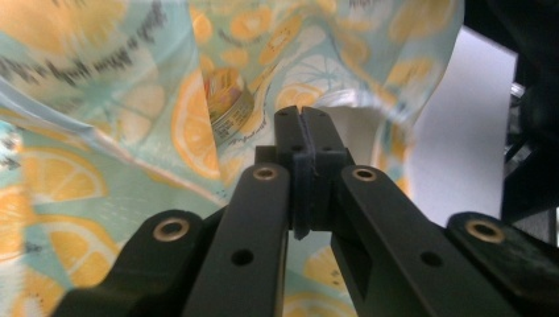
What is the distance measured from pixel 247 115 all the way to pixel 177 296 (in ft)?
0.64

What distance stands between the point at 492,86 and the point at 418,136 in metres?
0.16

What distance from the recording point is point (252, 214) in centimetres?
6.6

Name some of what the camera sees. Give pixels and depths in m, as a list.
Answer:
- can (227,99): 0.244 m

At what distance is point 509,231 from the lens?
2.48 inches

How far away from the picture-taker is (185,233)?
0.06m

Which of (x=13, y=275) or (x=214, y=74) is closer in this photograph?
(x=13, y=275)

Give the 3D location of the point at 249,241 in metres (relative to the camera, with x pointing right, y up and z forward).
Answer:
(-0.006, -0.017, 0.058)

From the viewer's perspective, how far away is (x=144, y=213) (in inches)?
7.79

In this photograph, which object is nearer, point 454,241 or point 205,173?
point 454,241

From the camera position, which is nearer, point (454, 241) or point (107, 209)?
point (454, 241)

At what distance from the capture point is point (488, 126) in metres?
0.31

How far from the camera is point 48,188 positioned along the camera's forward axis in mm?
190

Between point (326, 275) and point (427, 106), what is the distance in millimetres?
215

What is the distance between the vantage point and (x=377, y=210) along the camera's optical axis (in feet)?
0.22

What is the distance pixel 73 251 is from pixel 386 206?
0.20 meters

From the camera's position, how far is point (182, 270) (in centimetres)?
5.4

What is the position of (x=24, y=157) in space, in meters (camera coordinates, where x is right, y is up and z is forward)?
(-0.173, 0.001, 0.192)
